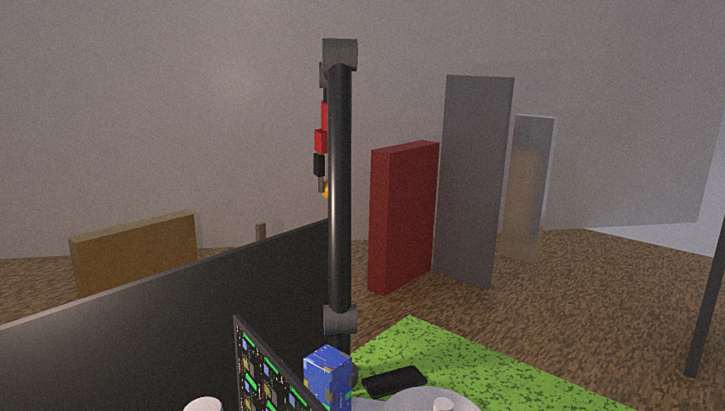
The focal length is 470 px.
**Question:** How far off is the phone at pixel x=393, y=381 from whoever took this picture?
**Answer:** 1126 mm.

**Question:** How far does the camera sit from the point at x=349, y=402?
**Answer:** 1018 mm.

**Question:** Checking: how far is the point at x=4, y=399 from my camera right now?
**Answer:** 902 mm.

**Question:** Can you tell how far the point at x=410, y=359 is from the camera?
**Answer:** 1225 mm.

**Question:** What's the range from the camera to the point at x=348, y=91?
**Answer:** 1007 mm.

**Question:** What's the camera's distance to the point at x=291, y=344?
**Answer:** 1500 mm.

**Question:** distance from camera to the point at x=424, y=389?
**Answer:** 1084 mm.

